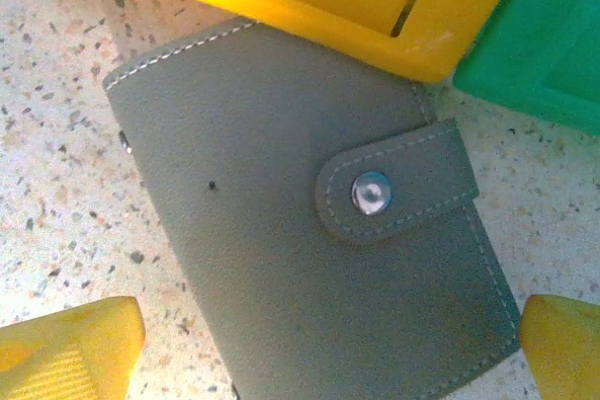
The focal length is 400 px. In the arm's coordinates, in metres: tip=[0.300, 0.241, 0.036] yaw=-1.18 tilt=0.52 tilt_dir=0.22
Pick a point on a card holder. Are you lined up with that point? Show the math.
Card holder: pixel (293, 266)
Going straight down, the gripper lands at: (330, 313)
Offset right in the picture: about -0.008 m
Offset up in the picture: about 0.011 m
Picture right, in the arm's axes = (cos(yaw), sin(yaw)) = (cos(-1.18), sin(-1.18)) = (0.381, -0.925)
Picture up, in the arm's axes = (-sin(yaw), cos(yaw)) = (0.925, 0.381)
Move = offset right * picture right + offset up * picture up = -0.008 * (0.381, -0.925) + 0.011 * (0.925, 0.381) = (0.007, 0.012) m
Goal = tip + move = (0.300, 0.241) + (0.007, 0.012) = (0.307, 0.253) m
Length of the move = sqrt(0.007^2 + 0.012^2) = 0.014 m
Lined up (within 0.02 m)? 0.014 < 0.02, so yes
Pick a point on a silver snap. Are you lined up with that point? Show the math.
Silver snap: pixel (371, 193)
Going straight down, the gripper lands at: (330, 313)
Offset right in the picture: about 0.010 m
Offset up in the picture: about 0.029 m
Picture right, in the arm's axes = (cos(yaw), sin(yaw)) = (cos(-1.18), sin(-1.18)) = (0.381, -0.925)
Picture up, in the arm's axes = (-sin(yaw), cos(yaw)) = (0.925, 0.381)
Move = offset right * picture right + offset up * picture up = 0.010 * (0.381, -0.925) + 0.029 * (0.925, 0.381) = (0.031, 0.002) m
Goal = tip + move = (0.300, 0.241) + (0.031, 0.002) = (0.331, 0.243) m
Length of the move = sqrt(0.031^2 + 0.002^2) = 0.031 m
Lined up (within 0.02 m)? 0.031 >= 0.02, so no
